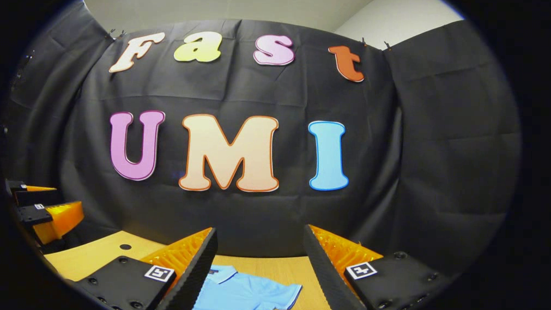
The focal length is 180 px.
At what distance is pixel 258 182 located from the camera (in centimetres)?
50.3

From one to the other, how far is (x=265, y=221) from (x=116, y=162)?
55.4 centimetres

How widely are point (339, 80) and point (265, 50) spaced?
0.975 ft

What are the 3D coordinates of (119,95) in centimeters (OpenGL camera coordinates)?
(-53.8, 23.3, -38.1)

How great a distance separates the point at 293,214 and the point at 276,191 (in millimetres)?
105

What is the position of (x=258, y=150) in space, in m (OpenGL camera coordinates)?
(-0.049, 0.016, -0.508)

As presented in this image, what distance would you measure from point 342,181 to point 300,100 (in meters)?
0.331

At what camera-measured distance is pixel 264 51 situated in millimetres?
521

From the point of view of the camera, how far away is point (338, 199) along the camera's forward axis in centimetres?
54.7

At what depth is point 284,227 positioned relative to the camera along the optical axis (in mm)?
513

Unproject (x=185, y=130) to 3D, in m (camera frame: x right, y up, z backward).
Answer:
(-0.277, 0.086, -0.481)

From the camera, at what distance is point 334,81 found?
0.557m

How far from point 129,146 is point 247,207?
0.459m

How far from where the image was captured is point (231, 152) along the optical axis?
49.7cm

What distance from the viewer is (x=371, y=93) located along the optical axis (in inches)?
22.17

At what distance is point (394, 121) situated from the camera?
0.555 meters

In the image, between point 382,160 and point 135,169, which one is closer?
point 135,169

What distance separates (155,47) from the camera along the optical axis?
42.2 centimetres

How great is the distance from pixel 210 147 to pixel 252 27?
570 millimetres

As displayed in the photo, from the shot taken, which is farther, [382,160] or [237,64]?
[382,160]

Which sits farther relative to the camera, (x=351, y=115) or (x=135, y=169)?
(x=351, y=115)
